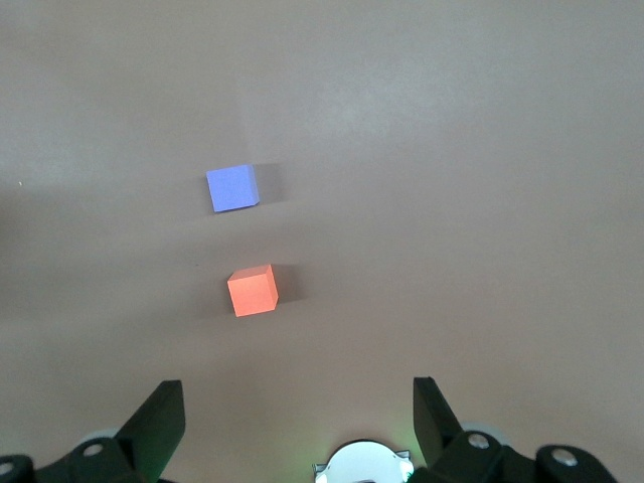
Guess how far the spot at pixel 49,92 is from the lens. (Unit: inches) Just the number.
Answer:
23.2
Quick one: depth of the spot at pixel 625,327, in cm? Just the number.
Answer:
69.2
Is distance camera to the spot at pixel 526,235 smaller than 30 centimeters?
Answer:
no
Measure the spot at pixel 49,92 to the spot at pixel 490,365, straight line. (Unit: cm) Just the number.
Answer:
86.0
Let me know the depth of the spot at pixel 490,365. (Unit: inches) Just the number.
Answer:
27.7
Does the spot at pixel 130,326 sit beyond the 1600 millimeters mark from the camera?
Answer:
no
